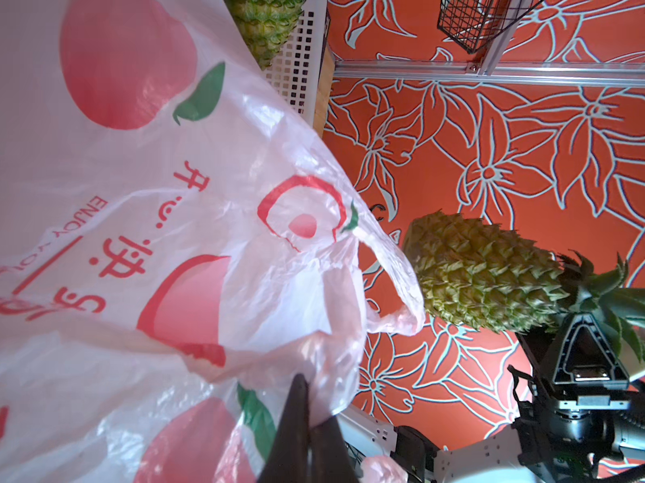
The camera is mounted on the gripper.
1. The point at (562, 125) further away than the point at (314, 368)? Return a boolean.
True
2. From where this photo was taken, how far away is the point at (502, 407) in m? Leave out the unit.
0.728
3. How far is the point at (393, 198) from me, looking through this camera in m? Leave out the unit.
0.793
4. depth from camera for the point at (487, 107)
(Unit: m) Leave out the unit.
0.708
